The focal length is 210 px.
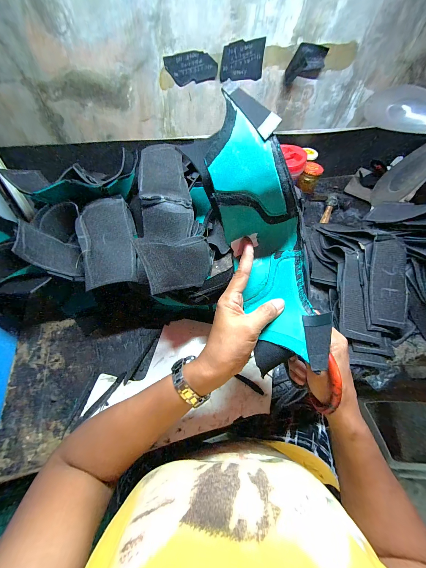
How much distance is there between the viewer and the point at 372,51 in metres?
0.542

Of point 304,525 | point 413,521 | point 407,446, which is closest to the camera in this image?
point 304,525

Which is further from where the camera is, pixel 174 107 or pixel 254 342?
pixel 174 107

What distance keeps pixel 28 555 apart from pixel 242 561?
0.170m

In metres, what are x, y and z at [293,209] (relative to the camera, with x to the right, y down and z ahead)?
(0.091, -0.085, 0.244)

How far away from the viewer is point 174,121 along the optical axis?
1.892 ft

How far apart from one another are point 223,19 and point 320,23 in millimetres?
227

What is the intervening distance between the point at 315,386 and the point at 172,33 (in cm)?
69.8

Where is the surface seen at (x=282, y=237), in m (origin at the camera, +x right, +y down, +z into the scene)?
(0.087, -0.058, 0.272)

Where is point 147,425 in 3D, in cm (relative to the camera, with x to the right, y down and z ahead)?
(-8.2, 17.8, 26.9)

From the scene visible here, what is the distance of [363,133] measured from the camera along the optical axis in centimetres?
73.2

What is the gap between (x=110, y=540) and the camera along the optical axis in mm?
188

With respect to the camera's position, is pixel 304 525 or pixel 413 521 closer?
pixel 304 525

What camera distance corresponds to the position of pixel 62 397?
37.3 cm

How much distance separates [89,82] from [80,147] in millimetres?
147

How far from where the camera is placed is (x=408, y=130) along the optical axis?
18.40 inches

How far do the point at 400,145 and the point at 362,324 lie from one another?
648 mm

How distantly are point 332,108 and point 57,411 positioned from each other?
0.998 metres

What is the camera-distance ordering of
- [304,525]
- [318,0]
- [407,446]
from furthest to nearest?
1. [407,446]
2. [318,0]
3. [304,525]

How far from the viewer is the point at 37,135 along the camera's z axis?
535 mm

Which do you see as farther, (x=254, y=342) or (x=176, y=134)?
(x=176, y=134)

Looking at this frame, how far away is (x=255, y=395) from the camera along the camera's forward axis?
369mm

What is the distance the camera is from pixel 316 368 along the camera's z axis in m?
0.196
